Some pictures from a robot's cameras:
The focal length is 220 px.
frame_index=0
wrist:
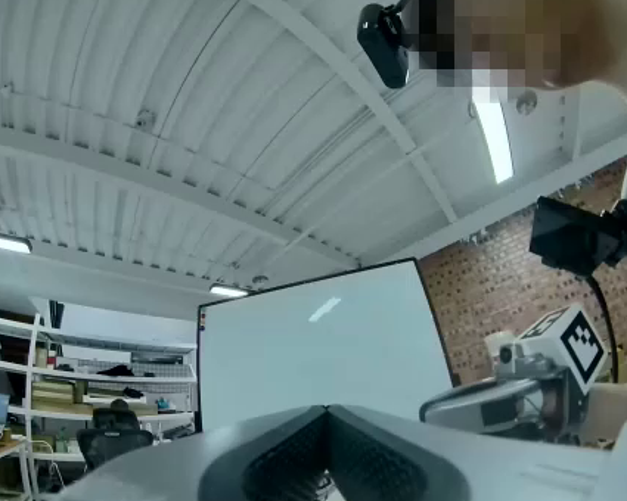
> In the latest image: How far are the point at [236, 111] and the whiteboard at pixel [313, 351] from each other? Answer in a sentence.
The Euclidean distance from the point at [236, 111] to the whiteboard at pixel [313, 351] measures 1.57 m.
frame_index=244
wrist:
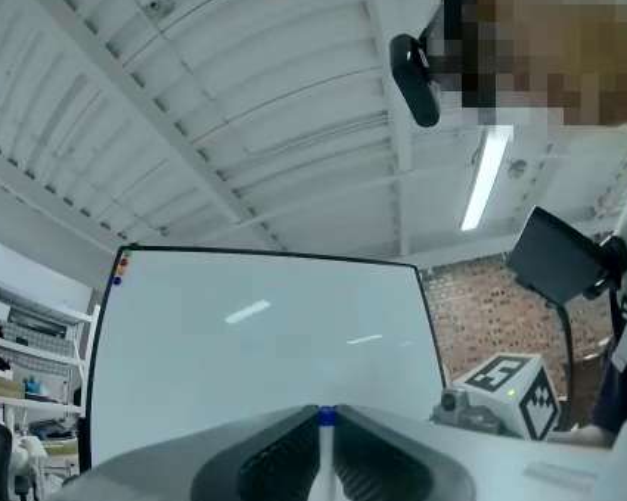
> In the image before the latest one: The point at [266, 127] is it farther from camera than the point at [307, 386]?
Yep
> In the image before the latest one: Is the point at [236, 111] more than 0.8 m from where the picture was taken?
Yep
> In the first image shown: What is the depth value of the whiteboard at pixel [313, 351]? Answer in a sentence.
From the lens, the whiteboard at pixel [313, 351] is about 0.88 m away.
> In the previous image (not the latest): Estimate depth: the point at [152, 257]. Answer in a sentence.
Seen from the camera, the point at [152, 257] lies at a depth of 2.44 m.
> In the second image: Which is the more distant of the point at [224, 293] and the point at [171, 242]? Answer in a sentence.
Of the point at [224, 293] and the point at [171, 242], the more remote from the camera is the point at [171, 242].
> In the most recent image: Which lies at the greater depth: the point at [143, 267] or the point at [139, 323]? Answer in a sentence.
Seen from the camera, of the point at [143, 267] and the point at [139, 323] the further one is the point at [143, 267].
